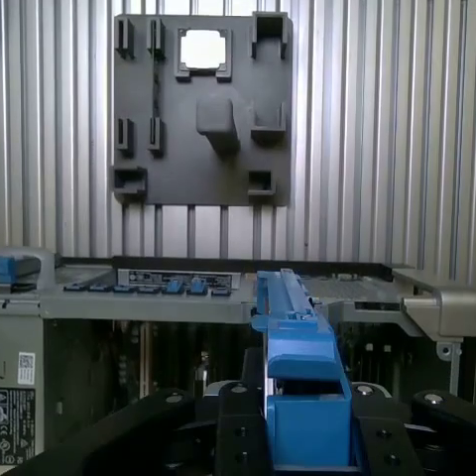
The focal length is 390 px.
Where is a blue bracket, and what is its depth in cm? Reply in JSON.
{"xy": [308, 423], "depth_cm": 10.3}
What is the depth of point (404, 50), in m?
0.464
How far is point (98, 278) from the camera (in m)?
0.394
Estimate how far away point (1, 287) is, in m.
0.304
